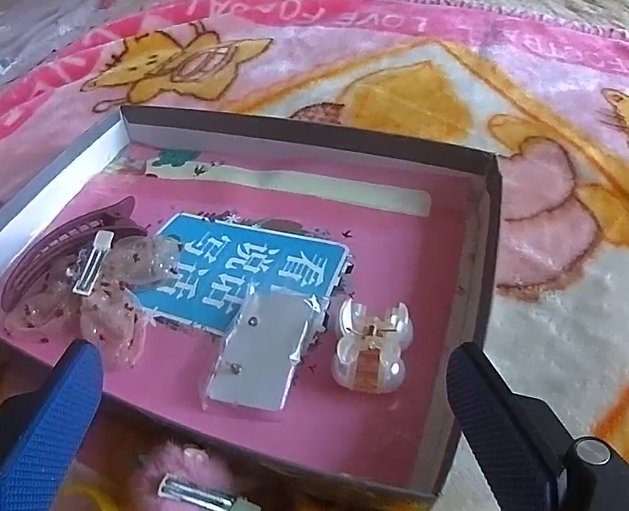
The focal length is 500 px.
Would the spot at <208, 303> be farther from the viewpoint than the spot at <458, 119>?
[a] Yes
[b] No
b
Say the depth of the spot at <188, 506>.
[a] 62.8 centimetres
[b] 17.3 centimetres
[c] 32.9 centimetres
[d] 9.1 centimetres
b
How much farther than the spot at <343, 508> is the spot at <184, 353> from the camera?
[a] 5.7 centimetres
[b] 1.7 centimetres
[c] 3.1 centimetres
a
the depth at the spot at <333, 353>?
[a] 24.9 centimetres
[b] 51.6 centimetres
a
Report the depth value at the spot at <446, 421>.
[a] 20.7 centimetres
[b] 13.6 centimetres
a
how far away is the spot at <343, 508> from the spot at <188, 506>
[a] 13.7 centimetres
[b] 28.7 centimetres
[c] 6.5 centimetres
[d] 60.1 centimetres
c
